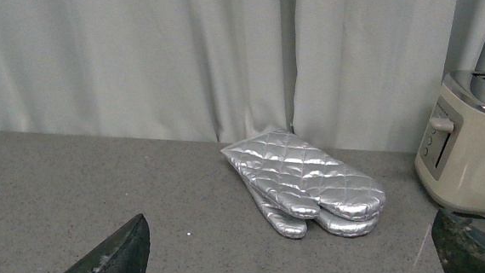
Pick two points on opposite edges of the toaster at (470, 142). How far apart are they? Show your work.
True size: about 23.0 cm
Edges: (470, 72), (470, 212)
Size in the image = 212 - 72 = 140 px
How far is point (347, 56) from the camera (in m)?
0.599
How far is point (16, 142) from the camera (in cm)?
69.0
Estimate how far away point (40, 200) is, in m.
0.543
